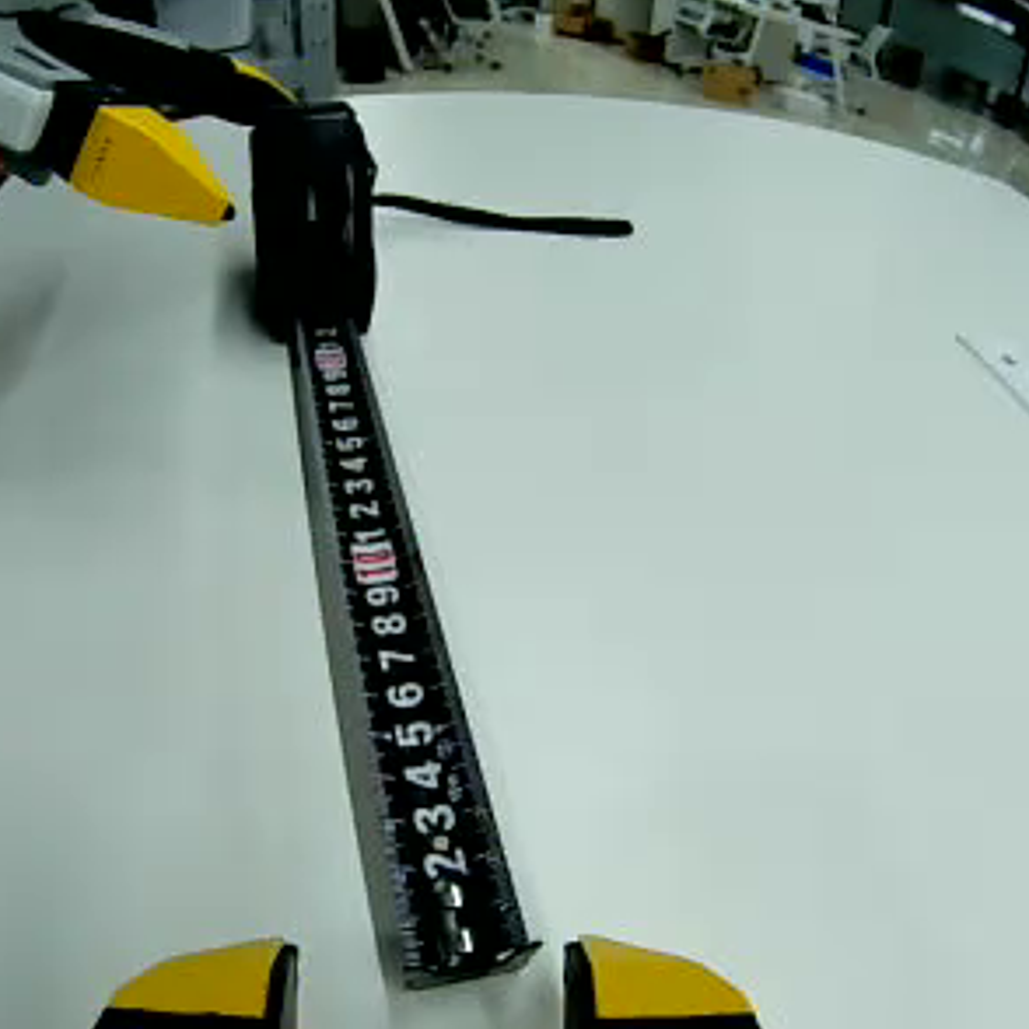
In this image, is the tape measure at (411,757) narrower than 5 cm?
yes
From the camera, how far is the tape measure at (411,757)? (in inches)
about 5.9 in
